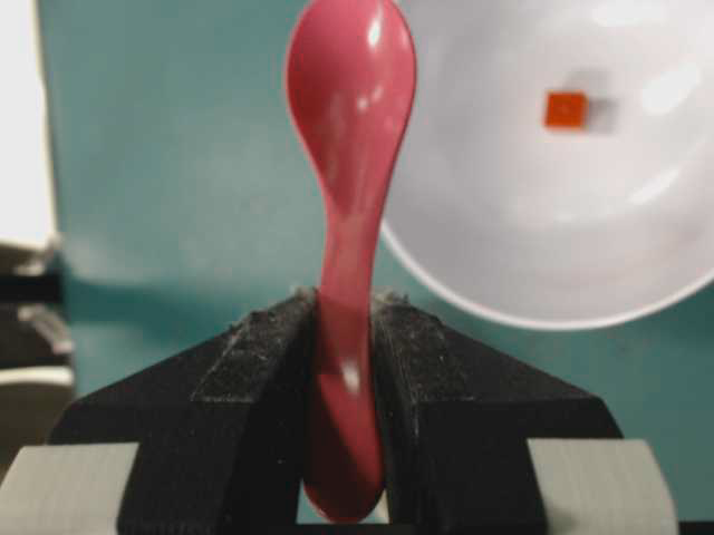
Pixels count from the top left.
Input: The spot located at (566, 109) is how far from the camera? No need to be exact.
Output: 29 centimetres.
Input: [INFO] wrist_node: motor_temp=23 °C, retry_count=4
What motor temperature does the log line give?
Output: 23 °C
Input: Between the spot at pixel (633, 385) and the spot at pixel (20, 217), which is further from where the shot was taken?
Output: The spot at pixel (20, 217).
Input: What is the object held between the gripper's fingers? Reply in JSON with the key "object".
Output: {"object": "spoon"}
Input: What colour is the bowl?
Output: White
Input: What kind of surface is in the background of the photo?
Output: The background is a plain teal surface.
